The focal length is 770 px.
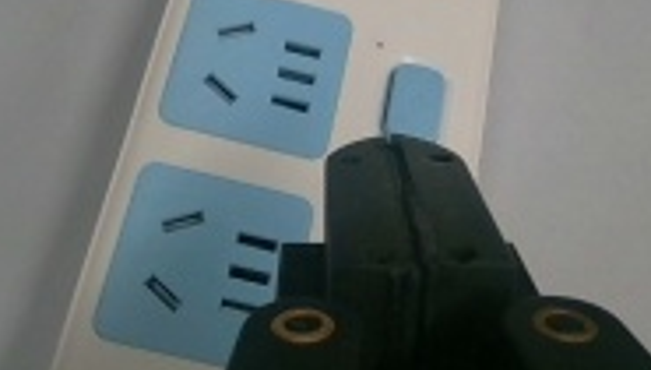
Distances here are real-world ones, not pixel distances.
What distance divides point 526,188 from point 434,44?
0.158 feet

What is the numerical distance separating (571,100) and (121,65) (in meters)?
0.116

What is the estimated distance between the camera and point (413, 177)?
0.096 meters

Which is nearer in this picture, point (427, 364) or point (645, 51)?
point (427, 364)

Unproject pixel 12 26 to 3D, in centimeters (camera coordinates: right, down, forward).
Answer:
(-7.6, -3.9, 18.3)

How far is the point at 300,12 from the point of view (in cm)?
16.2

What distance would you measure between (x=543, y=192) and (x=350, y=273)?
124 mm

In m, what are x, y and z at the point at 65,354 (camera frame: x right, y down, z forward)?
(-0.046, 0.030, 0.135)

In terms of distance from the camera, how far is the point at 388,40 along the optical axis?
0.536 feet

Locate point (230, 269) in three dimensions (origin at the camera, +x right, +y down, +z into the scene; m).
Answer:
(-0.018, 0.016, 0.143)

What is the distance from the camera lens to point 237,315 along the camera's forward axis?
0.141 meters

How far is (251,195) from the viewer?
0.148 metres

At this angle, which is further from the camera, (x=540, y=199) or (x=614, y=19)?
(x=614, y=19)

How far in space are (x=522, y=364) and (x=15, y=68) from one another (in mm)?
151

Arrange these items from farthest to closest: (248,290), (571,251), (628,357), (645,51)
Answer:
(645,51) > (571,251) > (248,290) > (628,357)

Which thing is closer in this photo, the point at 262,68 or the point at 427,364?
the point at 427,364

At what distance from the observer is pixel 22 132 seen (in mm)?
176

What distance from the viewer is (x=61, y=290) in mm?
167

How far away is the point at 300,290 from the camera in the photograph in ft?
0.282

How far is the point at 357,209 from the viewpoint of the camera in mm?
89

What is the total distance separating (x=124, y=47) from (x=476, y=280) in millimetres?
133

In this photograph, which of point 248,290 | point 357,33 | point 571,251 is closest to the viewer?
point 248,290
